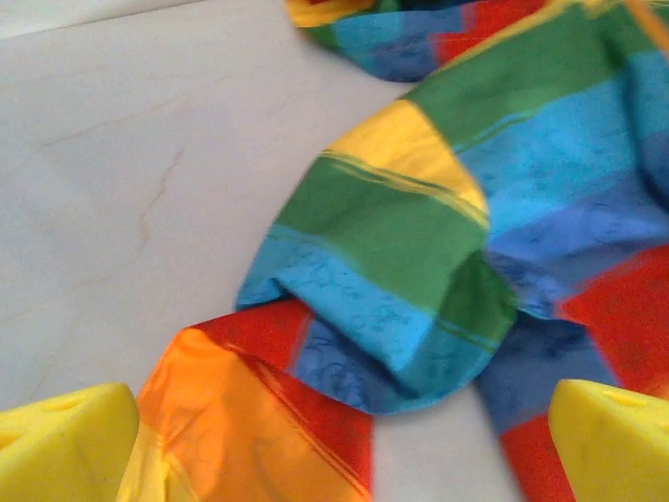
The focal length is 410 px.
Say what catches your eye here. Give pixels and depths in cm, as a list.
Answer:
- folded sleeve (408,241): 19.8 cm

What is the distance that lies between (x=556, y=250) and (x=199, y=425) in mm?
200

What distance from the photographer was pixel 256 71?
14.18 inches

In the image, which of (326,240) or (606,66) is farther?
(606,66)

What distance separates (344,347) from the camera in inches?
8.00

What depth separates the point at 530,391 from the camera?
17.9cm

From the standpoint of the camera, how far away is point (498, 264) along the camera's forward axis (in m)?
0.204

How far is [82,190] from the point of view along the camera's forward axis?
1.007ft

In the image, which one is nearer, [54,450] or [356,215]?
[54,450]

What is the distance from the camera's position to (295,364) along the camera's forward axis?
0.192 metres

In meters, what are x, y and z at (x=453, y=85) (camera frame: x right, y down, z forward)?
(0.067, -0.094, 0.232)

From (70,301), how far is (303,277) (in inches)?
6.50

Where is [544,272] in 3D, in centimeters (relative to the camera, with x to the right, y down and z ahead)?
(10.6, 1.1, 20.7)

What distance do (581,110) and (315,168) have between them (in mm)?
162

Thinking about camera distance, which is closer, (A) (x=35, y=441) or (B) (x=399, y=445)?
(A) (x=35, y=441)

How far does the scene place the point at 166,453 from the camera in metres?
0.186

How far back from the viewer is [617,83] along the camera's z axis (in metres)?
0.254

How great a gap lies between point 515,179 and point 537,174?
0.047 ft
